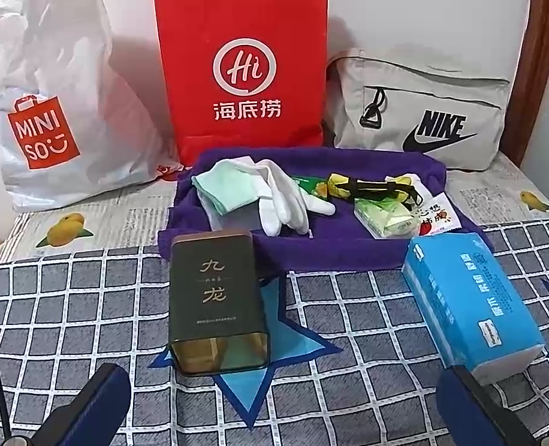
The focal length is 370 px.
Query: i need the depth for the point at (66,271)
In mm, please. Leave out the unit.
Result: 370
Query: what's the real distance the point at (66,271) to the point at (293,390)
In mm, please. Leave out the unit.
Result: 282
Query: In this photo, does the point at (293,390) lie less than 200 mm from the point the shot was taken from? True or false?
Result: false
Query: What's the depth to the point at (71,44) (mm)? Leave out the unit.
Result: 354
Query: The point at (302,259) — depth (mm)? Leave out the unit.
Result: 386
Query: At what distance from the camera does the point at (507,29) appear (mm)? Leave out the unit.
Result: 595
Query: Give me the depth of the point at (117,208). In mm, please. Leave out the unit.
Result: 487
Query: How far does the camera sit from the point at (124,1) (mm)? Leave out the unit.
Result: 497
